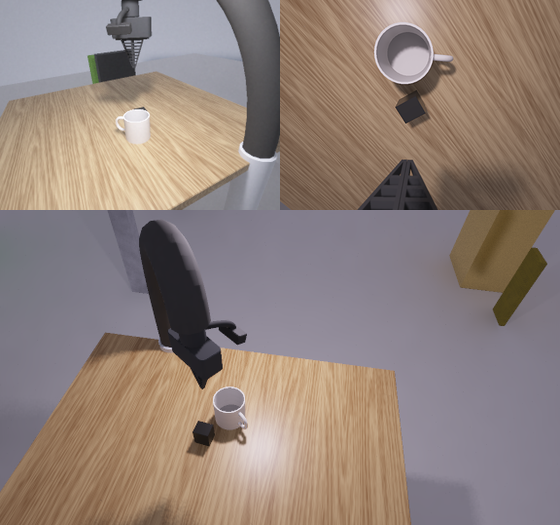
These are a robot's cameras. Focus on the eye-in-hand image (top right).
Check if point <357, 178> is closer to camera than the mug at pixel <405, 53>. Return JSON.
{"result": false}
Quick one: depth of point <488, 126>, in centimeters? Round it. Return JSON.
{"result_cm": 37}
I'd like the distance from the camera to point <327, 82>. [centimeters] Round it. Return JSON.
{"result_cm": 34}
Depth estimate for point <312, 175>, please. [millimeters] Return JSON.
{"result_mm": 411}
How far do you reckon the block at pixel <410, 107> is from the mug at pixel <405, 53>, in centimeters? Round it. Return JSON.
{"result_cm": 11}
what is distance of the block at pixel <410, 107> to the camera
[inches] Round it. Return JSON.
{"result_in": 12}
